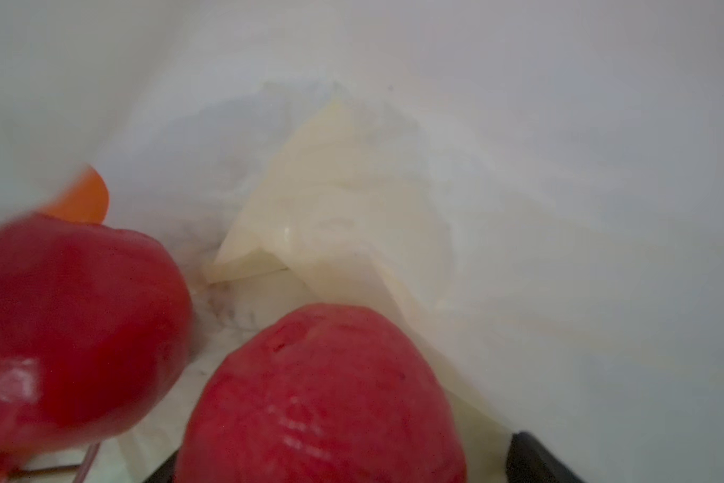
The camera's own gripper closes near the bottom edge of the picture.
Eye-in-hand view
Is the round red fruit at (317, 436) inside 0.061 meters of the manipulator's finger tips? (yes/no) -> Yes.
